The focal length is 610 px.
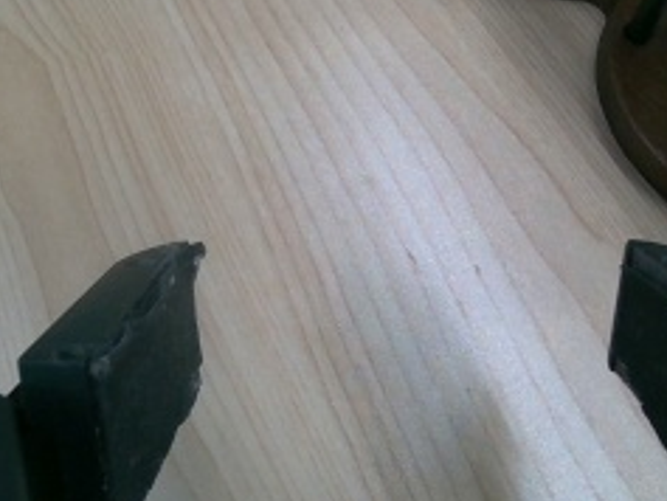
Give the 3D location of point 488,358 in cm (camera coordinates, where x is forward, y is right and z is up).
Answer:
(14.9, 3.8, -2.7)

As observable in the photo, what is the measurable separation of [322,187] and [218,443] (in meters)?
0.072

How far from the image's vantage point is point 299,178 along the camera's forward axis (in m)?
0.171

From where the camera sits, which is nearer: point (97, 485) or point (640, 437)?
point (97, 485)

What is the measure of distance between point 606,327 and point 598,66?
0.078m

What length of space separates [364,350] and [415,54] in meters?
0.093

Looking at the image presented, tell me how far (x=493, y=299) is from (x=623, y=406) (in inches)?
1.55

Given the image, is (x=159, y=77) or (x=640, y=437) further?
(x=159, y=77)

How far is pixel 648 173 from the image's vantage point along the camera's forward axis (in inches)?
6.38

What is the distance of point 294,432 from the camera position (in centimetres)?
14.5

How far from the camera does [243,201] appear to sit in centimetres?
17.0

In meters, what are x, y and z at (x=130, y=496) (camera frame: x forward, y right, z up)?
(0.074, -0.024, -0.030)

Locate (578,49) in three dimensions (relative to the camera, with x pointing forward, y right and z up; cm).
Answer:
(18.4, 7.5, 6.2)

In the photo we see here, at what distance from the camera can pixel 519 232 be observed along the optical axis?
0.530 feet

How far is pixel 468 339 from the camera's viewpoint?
151 mm

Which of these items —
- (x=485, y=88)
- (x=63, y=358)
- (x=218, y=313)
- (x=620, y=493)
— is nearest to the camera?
(x=63, y=358)

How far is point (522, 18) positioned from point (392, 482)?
0.470 feet

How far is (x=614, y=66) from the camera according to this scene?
168 millimetres

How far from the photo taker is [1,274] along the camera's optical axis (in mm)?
165

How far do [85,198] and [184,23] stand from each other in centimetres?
6.5

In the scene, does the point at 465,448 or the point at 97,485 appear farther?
the point at 465,448

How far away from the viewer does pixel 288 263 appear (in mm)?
162

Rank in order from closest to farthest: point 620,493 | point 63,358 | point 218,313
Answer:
point 63,358
point 620,493
point 218,313
